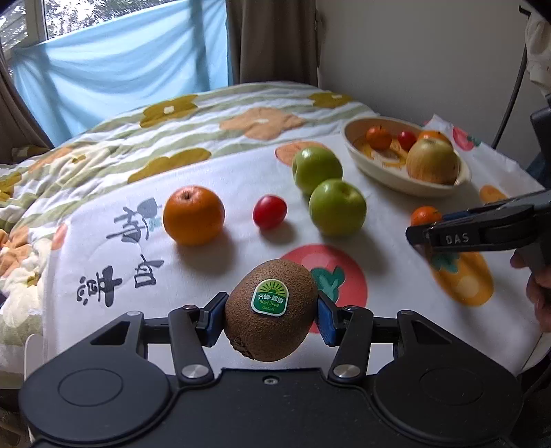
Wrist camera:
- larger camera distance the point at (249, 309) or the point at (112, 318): the point at (112, 318)
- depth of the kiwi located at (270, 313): 11.8 centimetres
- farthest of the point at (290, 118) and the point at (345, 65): the point at (345, 65)
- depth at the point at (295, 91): 108.5 centimetres
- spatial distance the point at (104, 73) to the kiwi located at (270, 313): 160.0 centimetres
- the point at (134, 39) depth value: 94.1 centimetres
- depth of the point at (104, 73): 98.4 centimetres
